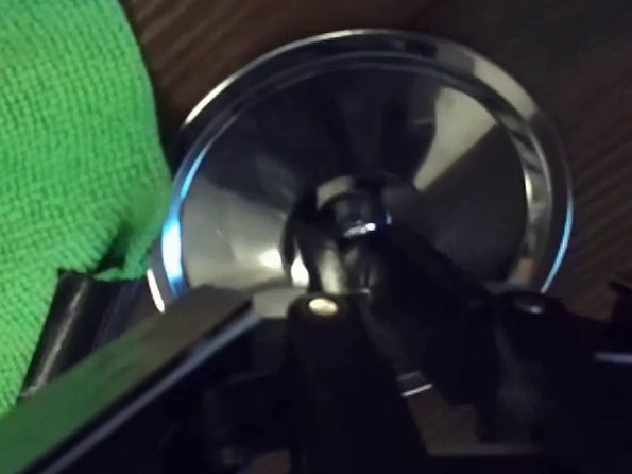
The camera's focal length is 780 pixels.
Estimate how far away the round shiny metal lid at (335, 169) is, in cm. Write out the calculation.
True size ≈ 8.5 cm
Edge pixels: (173, 185), (559, 148)
Size in pixels = √((559 - 173)² + (185 - 148)²) = 388 px
Depth = focal length · true size / size in pixels = 780 · 8.5 / 388 = 17.1 cm
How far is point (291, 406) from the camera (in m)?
0.117
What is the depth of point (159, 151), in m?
0.165
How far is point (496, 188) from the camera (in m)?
0.174
